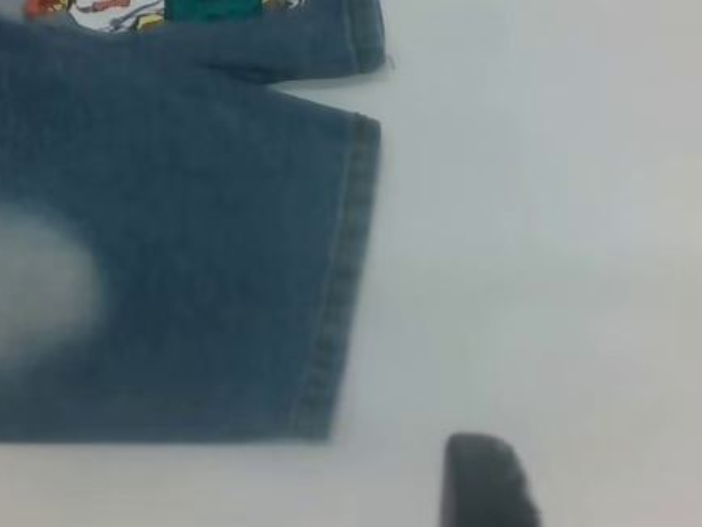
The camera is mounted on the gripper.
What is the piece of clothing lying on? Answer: A white surface
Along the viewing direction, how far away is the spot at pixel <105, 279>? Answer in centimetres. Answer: 47.9 cm
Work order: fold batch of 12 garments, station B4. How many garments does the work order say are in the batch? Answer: The work order lists 12 garments in the batch.
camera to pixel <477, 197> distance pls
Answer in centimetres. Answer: 51.1 cm
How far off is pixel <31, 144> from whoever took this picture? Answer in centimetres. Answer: 52.3 cm
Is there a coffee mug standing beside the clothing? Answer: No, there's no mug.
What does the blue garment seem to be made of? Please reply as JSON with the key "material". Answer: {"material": "denim"}
